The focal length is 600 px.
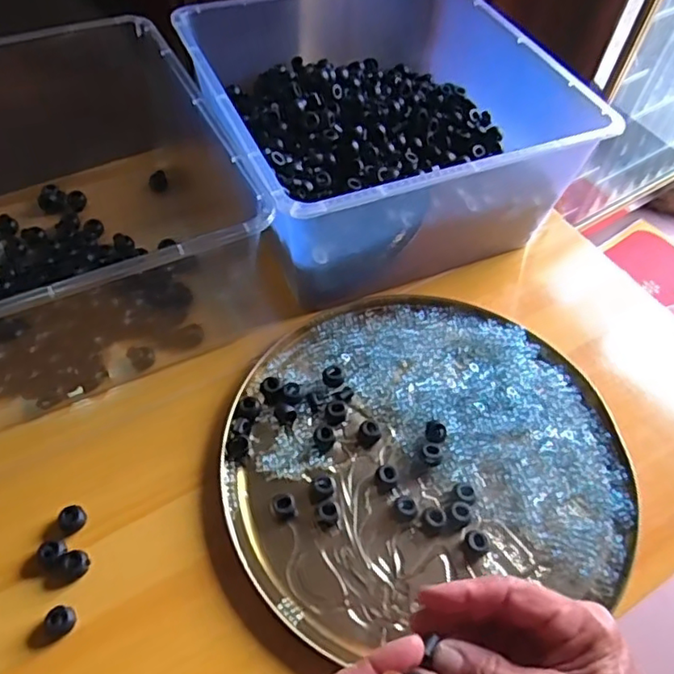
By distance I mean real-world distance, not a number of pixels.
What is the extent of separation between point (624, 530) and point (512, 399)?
0.391 ft

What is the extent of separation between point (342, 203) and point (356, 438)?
0.177 m

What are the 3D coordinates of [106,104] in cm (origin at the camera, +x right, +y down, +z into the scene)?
(-37.3, -37.6, 97.0)

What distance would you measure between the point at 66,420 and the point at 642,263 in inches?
50.19

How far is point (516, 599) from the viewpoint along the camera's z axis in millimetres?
306

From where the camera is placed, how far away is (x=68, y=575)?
39.1cm

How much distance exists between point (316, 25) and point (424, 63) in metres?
0.129

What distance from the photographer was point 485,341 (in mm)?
501

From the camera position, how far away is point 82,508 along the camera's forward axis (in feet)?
1.372

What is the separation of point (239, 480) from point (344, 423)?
9.0cm

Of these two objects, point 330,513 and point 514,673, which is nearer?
point 514,673

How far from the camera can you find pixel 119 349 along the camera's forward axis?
0.483m

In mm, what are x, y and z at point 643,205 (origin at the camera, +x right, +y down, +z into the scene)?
(711, -305, 1383)

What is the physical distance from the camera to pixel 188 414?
464 mm

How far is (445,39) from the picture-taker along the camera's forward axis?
0.650 meters

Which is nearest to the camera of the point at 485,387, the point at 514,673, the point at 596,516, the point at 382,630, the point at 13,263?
the point at 514,673

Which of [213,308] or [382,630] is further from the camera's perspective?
[213,308]

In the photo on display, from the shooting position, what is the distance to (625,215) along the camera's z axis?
139.9cm

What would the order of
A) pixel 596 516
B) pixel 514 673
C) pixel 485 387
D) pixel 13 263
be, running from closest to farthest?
pixel 514 673
pixel 596 516
pixel 485 387
pixel 13 263

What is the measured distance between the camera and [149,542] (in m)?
0.411

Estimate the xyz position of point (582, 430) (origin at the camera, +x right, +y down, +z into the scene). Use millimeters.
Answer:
(190, 73, 464)

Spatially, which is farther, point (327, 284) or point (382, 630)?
point (327, 284)

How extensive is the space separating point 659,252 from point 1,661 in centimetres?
141.0
